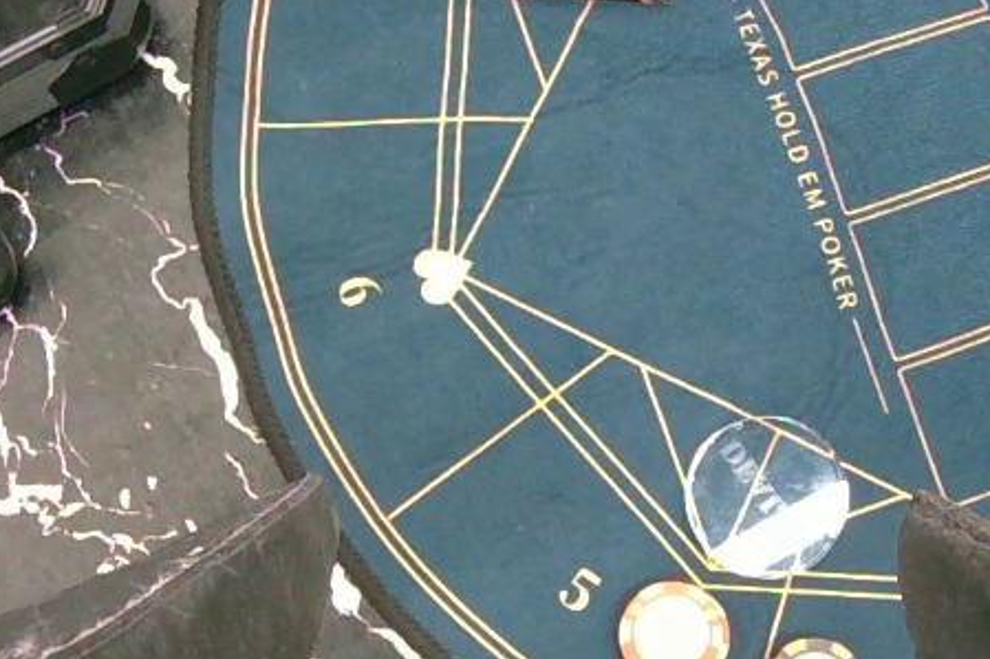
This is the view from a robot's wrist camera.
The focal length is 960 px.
To be in line with the disc at pixel (x=678, y=631), the fingertips should slide 2 centimetres to the right.
The distance between the camera and the disc at pixel (x=678, y=631) comes out to 36 centimetres.
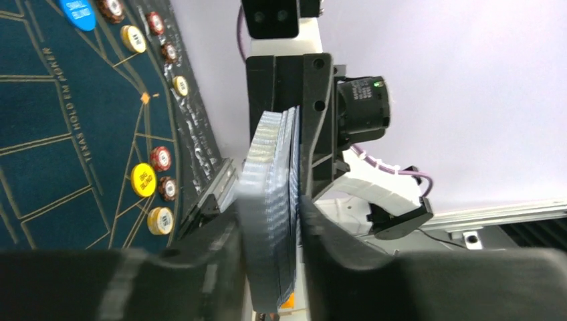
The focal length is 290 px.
To be in line with the yellow button at pixel (x=142, y=176), the fingertips should slide 20 centimetres to the left.
The distance between the camera and the yellow button at pixel (x=142, y=176) comes out to 43 centimetres.
